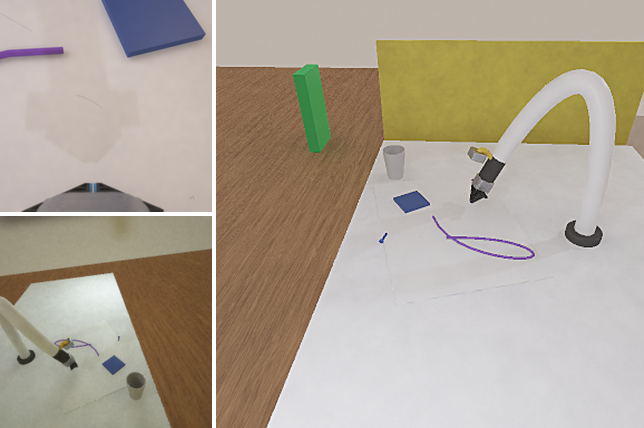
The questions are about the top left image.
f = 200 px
Range to the spot at (155,22), in inches? Answer in JSON.
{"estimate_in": 7.9}
Estimate how far from the lens the tile located at (152,24) is. (in inches) Answer in JSON.
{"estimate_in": 7.8}
Which is the far one, the spot at (151,162) or the spot at (209,104)? Answer in JSON.
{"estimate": "spot at (209,104)"}
For this image, determine the depth of the spot at (174,91). (in inches) Answer in JSON.
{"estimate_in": 7.1}
What's the spatial distance between the tile located at (152,24) and the spot at (168,106), in inches? Answer in JSON.
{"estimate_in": 3.4}
Please estimate how far the spot at (174,91) lies from the spot at (108,107). (in inches) Answer in JSON.
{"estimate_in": 2.4}
What's the camera depth reading for the spot at (192,106), in inches? Answer in JSON.
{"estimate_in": 6.9}
How far is the spot at (168,106) from where the picture was taken, in inches? Answer in JSON.
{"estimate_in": 6.8}
